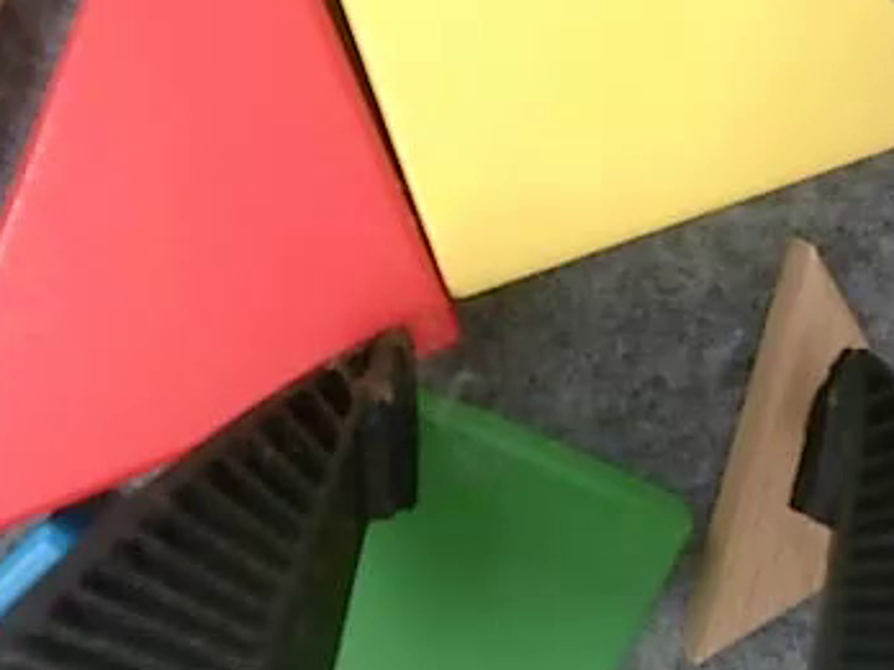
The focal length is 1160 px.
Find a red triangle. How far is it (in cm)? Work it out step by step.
Pixel: (173, 209)
Edges: (26, 149), (454, 311)
Size in the image = sqrt((454 - 26)^2 + (311 - 149)^2) = 458 px
Actual size ≈ 4.7 cm
Distance = focal length * actual size / size in the image = 1160 * 4.7 / 458 = 11.9 cm
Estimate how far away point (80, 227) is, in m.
0.121
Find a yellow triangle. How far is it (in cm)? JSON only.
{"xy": [581, 29], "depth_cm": 12.3}
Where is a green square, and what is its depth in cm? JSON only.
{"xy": [504, 586], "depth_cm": 12.6}
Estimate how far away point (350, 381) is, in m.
0.109
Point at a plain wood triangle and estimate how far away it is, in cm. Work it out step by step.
Pixel: (771, 471)
Edges: (746, 634), (834, 281)
Size in the image = sqrt((834 - 746)^2 + (634 - 281)^2) = 364 px
Actual size ≈ 4.0 cm
Distance = focal length * actual size / size in the image = 1160 * 4.0 / 364 = 12.7 cm
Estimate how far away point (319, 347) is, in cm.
12.4
